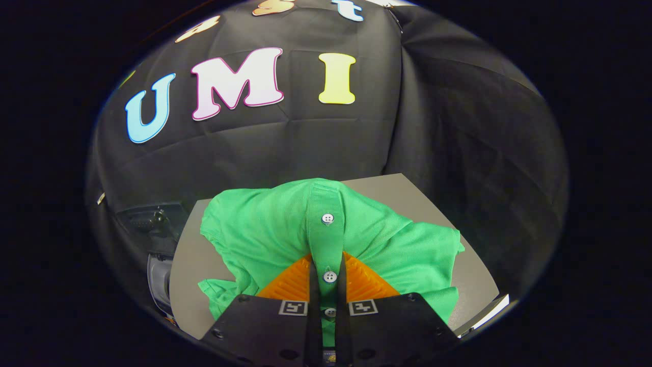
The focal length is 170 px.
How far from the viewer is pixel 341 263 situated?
0.122m

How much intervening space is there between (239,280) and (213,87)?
2.211 feet

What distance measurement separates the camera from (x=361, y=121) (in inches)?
27.21

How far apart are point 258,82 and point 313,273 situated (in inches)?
26.36

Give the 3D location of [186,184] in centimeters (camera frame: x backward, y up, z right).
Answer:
(-53.3, 2.9, -63.3)

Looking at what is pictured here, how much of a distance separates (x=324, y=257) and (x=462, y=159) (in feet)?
2.233

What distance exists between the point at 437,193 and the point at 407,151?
10.98 inches

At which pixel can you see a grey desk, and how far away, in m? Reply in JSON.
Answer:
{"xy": [411, 201], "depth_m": 0.236}

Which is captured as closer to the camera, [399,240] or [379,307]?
[379,307]

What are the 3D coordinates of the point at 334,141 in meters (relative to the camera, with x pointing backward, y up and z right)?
(-0.724, 0.254, 0.020)

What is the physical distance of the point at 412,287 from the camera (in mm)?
110

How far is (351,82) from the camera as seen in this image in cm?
56.1

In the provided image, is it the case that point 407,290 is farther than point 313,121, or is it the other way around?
point 313,121

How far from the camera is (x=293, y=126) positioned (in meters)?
0.614

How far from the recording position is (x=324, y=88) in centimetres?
55.6

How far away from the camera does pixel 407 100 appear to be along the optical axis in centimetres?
60.7

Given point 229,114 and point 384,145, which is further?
point 384,145

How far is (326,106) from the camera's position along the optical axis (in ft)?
1.997
